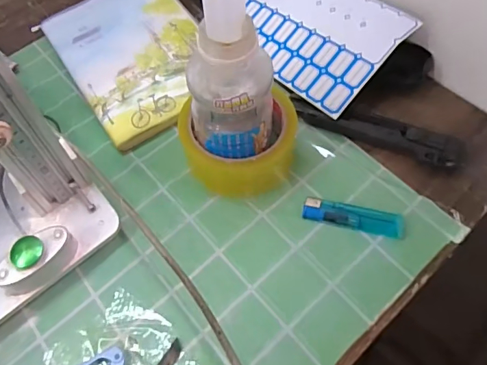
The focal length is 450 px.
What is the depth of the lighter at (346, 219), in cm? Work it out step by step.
Edge pixels: (303, 207), (404, 228)
True size ≈ 8.3 cm
Size in the image = √((404 - 303)² + (228 - 207)²) = 103 px
Depth = focal length × true size / size in the image = 450 × 8.3 / 103 = 36.3 cm
